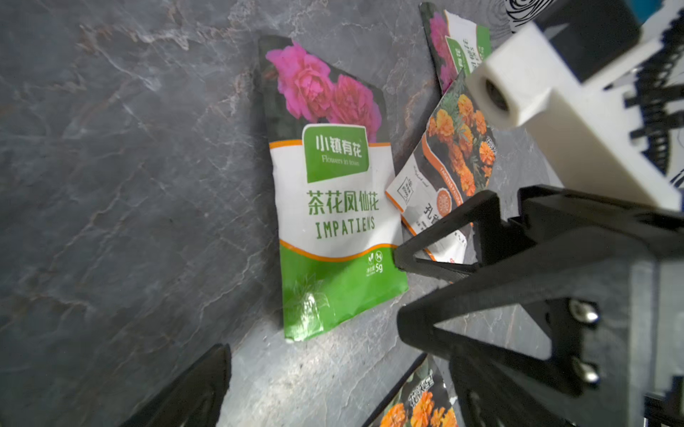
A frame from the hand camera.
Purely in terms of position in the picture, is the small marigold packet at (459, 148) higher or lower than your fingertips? higher
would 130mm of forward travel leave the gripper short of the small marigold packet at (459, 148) yes
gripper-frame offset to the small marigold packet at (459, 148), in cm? right by 11.8cm / up by 3.8cm / forward by 17.6cm
